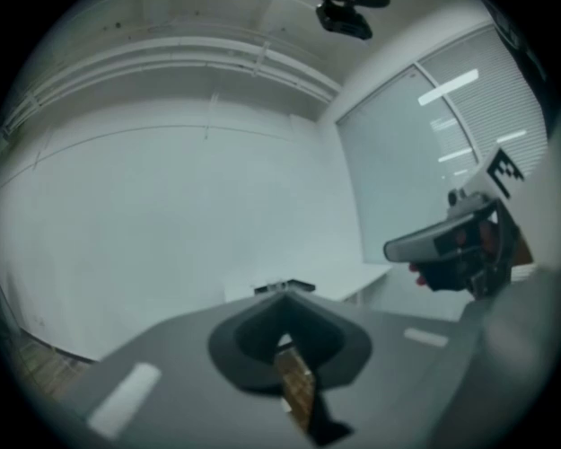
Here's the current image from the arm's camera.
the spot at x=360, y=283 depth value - 68.5 cm
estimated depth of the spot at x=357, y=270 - 91.8 cm
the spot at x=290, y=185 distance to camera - 123.5 cm
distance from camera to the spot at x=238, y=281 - 92.7 cm
